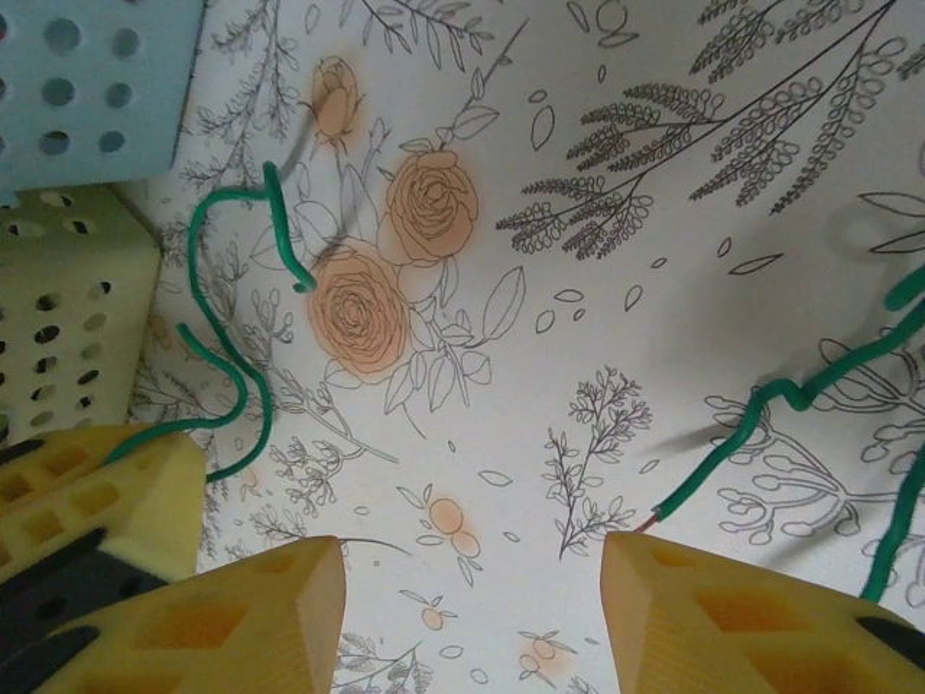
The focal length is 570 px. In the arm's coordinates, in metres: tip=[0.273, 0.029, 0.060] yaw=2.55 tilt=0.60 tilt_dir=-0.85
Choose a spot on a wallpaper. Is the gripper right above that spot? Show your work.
Wallpaper: at (583, 217)
Going straight down, the gripper lands at: (589, 443)
Gap right in the picture ≈ -0.003 m
Gap up in the picture ≈ 0.052 m
Picture right, in the arm's axes = (cos(yaw), sin(yaw)) = (cos(2.55), sin(2.55)) = (-0.830, 0.558)
Picture up, in the arm's axes = (-sin(yaw), cos(yaw)) = (-0.558, -0.830)
Move = gap right * picture right + gap up * picture up = -0.003 * (-0.830, 0.558) + 0.052 * (-0.558, -0.830) = (-0.027, -0.045) m
Goal = tip + move = (0.273, 0.029) + (-0.027, -0.045) = (0.246, -0.016) m
Distance to move = sqrt((-0.027)^2 + (-0.045)^2) = 0.052 m
Lined up (within 0.02 m)? 0.052 >= 0.02, so no
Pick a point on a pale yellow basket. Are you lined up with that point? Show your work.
Pale yellow basket: at (78, 259)
Going straight down, the gripper lands at: (589, 443)
Gap right in the picture ≈ -0.157 m
Gap up in the picture ≈ 0.039 m
Picture right, in the arm's axes = (cos(yaw), sin(yaw)) = (cos(2.55), sin(2.55)) = (-0.830, 0.558)
Picture up, in the arm's axes = (-sin(yaw), cos(yaw)) = (-0.558, -0.830)
Move = gap right * picture right + gap up * picture up = -0.157 * (-0.830, 0.558) + 0.039 * (-0.558, -0.830) = (0.109, -0.120) m
Goal = tip + move = (0.273, 0.029) + (0.109, -0.120) = (0.382, -0.091) m
Distance to move = sqrt(0.109^2 + (-0.120)^2) = 0.162 m
Lined up (within 0.02 m)? 0.162 >= 0.02, so no
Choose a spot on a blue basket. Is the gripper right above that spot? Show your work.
Blue basket: at (94, 71)
Going straight down, the gripper lands at: (589, 443)
Gap right in the picture ≈ -0.125 m
Gap up in the picture ≈ 0.089 m
Picture right, in the arm's axes = (cos(yaw), sin(yaw)) = (cos(2.55), sin(2.55)) = (-0.830, 0.558)
Picture up, in the arm's axes = (-sin(yaw), cos(yaw)) = (-0.558, -0.830)
Move = gap right * picture right + gap up * picture up = -0.125 * (-0.830, 0.558) + 0.089 * (-0.558, -0.830) = (0.054, -0.144) m
Goal = tip + move = (0.273, 0.029) + (0.054, -0.144) = (0.327, -0.115) m
Distance to move = sqrt(0.054^2 + (-0.144)^2) = 0.154 m
Lined up (within 0.02 m)? 0.154 >= 0.02, so no
